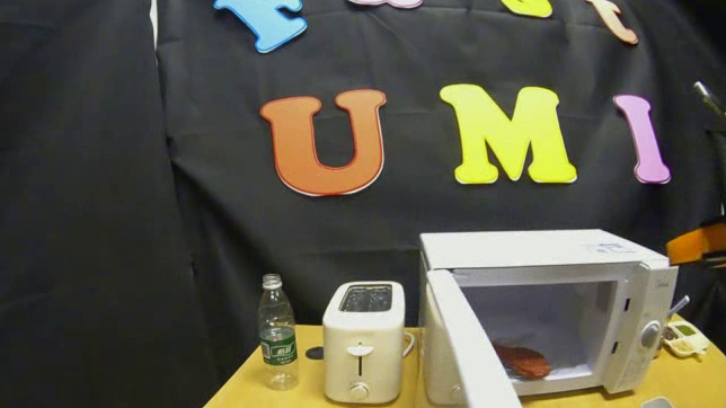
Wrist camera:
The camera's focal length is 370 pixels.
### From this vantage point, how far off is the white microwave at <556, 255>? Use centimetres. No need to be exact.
Roughly 48cm.

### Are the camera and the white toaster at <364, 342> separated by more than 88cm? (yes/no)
No

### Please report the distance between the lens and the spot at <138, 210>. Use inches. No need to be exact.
Maybe 28in.

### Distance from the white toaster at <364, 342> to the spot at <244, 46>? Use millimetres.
Just about 872mm.

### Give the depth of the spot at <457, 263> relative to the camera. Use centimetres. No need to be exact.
The depth is 46cm.

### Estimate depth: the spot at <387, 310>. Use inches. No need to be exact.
The spot at <387, 310> sits about 20in away.

